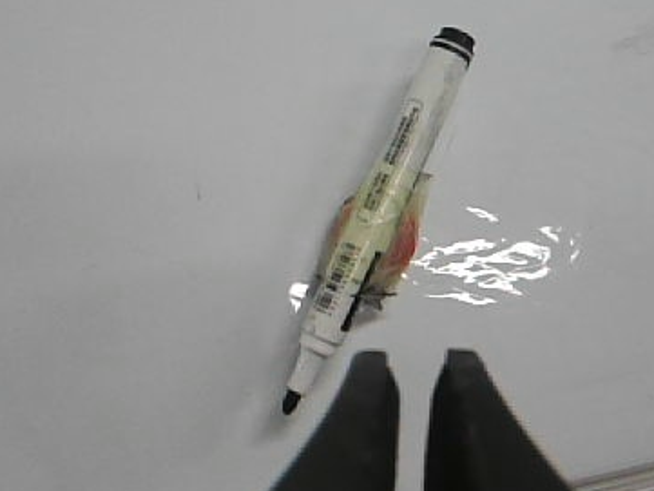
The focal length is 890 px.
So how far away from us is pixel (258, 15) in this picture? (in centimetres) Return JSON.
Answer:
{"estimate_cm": 30.4}
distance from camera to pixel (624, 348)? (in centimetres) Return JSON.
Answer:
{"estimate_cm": 32.3}
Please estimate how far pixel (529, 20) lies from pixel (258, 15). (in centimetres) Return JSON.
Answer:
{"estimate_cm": 9.8}
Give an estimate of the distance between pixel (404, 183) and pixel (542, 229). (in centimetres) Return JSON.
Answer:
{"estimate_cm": 6.3}
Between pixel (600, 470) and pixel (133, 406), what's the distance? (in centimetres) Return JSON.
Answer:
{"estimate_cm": 16.4}
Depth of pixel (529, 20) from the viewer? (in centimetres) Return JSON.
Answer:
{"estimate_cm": 31.5}
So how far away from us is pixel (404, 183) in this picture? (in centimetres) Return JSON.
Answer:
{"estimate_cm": 28.7}
